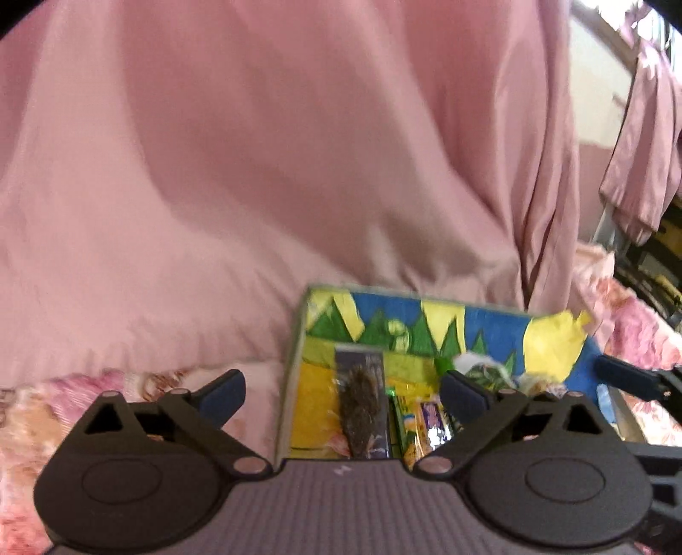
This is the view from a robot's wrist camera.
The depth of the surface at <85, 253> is 0.253m.
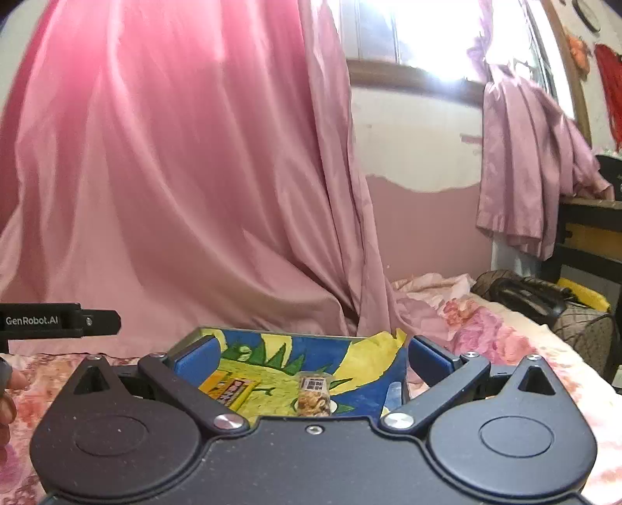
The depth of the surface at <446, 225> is 0.636m.
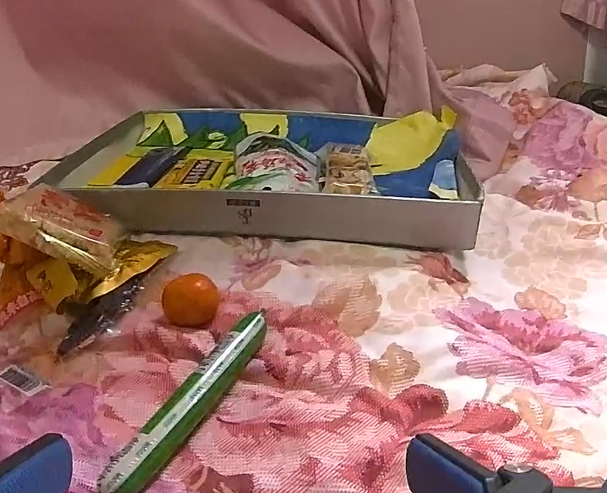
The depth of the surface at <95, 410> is 0.231m.
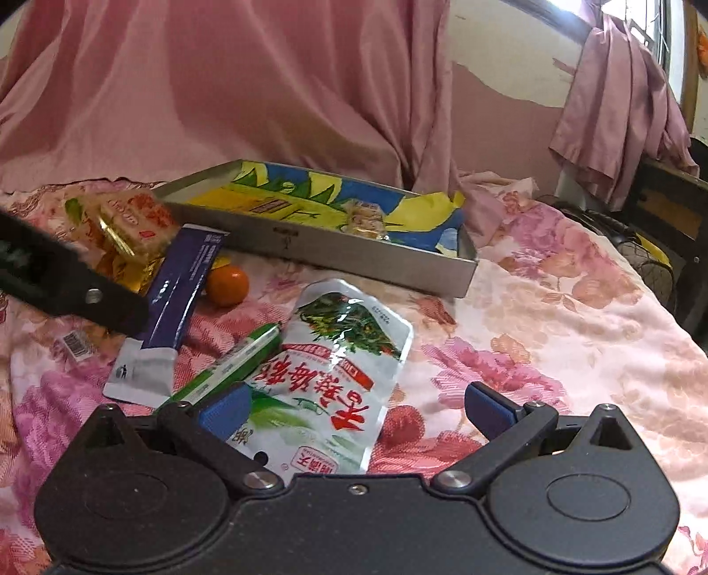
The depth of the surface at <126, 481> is 0.046m.
